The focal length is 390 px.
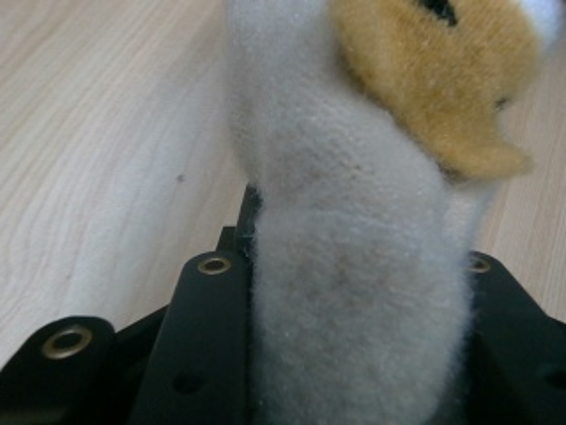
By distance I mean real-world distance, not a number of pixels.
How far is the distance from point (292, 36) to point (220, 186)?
116 mm

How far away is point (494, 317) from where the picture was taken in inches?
2.53

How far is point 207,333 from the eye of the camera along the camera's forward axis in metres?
0.062

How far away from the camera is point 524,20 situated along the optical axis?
7.1 centimetres

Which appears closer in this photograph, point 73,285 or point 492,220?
point 73,285

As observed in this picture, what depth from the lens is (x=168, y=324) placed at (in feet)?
0.209

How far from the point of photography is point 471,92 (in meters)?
0.070

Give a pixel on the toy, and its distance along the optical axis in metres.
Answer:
[354,293], 0.063 metres

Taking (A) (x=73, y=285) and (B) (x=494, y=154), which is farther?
(A) (x=73, y=285)

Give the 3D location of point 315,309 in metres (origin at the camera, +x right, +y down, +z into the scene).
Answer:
(0.006, 0.016, 0.065)

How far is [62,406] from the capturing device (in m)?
0.052

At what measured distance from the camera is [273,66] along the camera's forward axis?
2.92 inches

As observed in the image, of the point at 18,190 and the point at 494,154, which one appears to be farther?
the point at 18,190

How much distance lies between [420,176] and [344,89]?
0.068 ft

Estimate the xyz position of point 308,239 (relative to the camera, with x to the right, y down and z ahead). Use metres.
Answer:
(0.004, 0.005, 0.066)

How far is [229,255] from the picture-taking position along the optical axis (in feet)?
0.275
